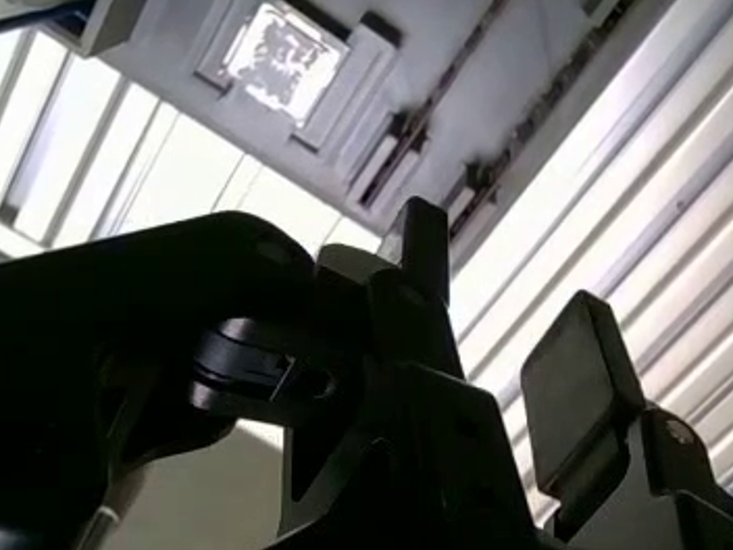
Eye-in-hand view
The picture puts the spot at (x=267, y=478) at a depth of 17.5 inches.
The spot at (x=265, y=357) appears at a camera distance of 4.2 inches.
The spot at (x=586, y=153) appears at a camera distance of 13.1 inches.
